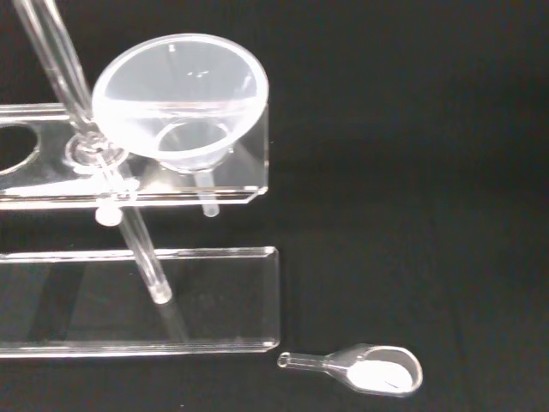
How far from the camera would you say the surface at x=322, y=180 is? A rough figure will do. Tell me briefly.
Answer:
Around 53 cm.
What is the distance between the camera and the surface at x=351, y=59? A rough figure will do. Answer in a sentence.
Answer:
The camera is 65 cm from the surface at x=351, y=59.
How much further from the lens than the surface at x=87, y=147 is the surface at x=407, y=384? A rough figure will do. Tell me briefly.
Answer:
Estimated 9 cm.
Tell me the distance between the camera and the surface at x=68, y=221. A rough figure will do. Tell me briefly.
Answer:
About 51 cm from the camera.
